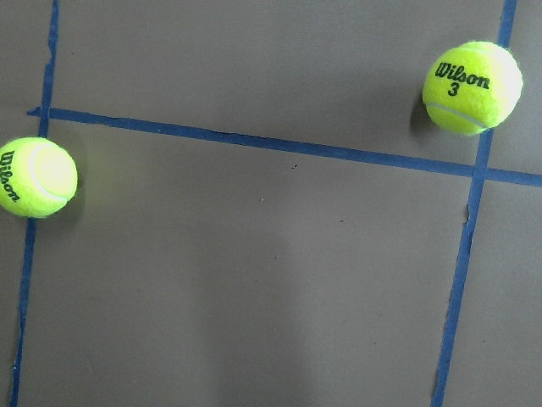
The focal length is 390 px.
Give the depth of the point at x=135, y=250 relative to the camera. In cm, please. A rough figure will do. Close to 37 centimeters.
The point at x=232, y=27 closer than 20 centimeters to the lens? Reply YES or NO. NO
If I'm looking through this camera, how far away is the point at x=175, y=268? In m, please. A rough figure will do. It's roughly 0.37 meters from the lens.
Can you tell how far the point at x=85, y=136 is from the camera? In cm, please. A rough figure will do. Around 37 centimeters.
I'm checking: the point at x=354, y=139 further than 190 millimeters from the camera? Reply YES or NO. YES
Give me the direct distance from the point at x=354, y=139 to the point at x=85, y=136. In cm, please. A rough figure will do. 25 centimeters
